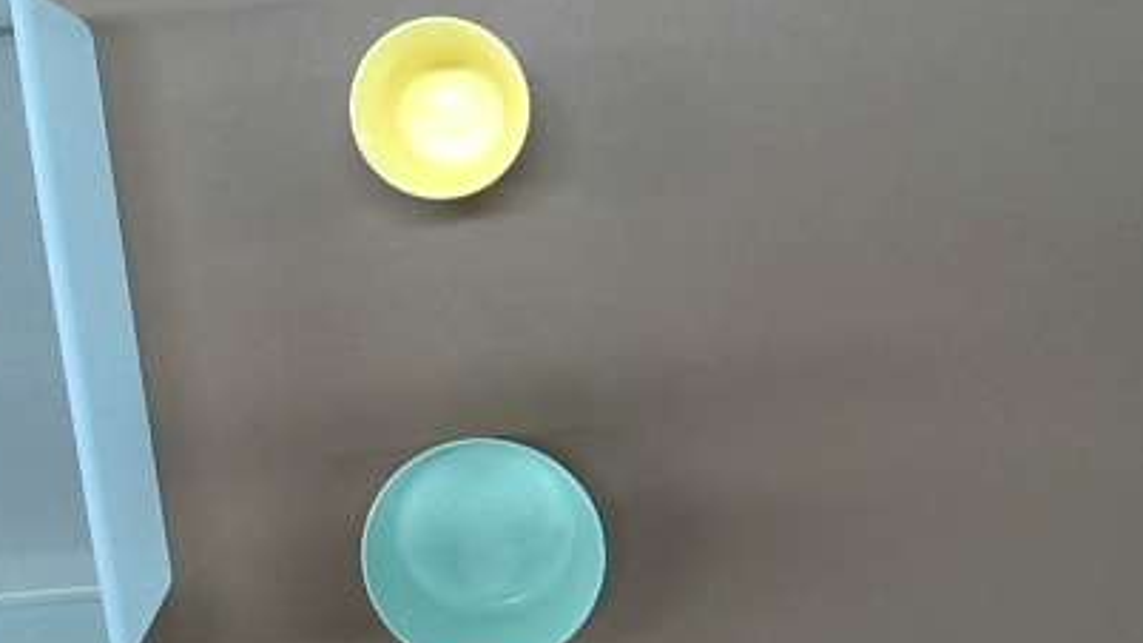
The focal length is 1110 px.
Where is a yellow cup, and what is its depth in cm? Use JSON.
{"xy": [439, 109], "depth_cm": 54.6}
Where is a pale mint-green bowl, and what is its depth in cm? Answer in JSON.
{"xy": [484, 556], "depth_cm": 58.5}
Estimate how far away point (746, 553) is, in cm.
58.2
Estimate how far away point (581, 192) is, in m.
0.554
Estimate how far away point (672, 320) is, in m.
0.564
